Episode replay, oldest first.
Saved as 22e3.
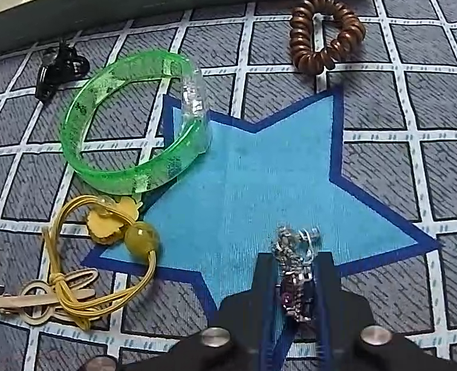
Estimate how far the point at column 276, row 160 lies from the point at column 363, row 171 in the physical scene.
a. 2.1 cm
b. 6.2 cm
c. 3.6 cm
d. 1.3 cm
c
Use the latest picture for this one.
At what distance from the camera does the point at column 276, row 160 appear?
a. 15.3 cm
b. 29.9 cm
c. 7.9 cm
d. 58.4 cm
a
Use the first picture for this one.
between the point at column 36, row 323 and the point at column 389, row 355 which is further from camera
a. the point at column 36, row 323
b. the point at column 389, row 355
a
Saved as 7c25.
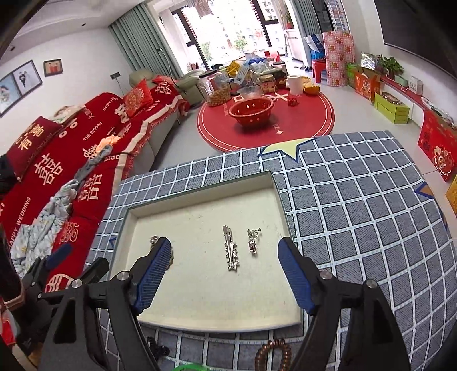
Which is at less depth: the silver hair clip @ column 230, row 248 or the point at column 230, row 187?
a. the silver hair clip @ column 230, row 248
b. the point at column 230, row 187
a
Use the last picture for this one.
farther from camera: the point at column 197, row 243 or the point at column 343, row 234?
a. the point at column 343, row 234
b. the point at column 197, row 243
b
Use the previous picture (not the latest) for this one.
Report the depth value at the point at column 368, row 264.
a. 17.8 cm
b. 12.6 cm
b
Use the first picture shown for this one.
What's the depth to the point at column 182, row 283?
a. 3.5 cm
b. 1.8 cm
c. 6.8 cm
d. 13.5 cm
d
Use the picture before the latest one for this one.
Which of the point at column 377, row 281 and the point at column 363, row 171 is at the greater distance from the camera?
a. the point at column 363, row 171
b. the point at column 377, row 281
a
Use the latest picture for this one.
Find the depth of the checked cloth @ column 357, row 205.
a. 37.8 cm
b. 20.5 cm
b
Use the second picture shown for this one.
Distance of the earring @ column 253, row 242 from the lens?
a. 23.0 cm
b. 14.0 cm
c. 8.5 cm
a
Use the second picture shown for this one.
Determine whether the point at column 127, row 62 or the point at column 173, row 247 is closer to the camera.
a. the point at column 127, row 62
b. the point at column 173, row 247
b
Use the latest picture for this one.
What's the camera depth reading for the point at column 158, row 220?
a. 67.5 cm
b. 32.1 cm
b
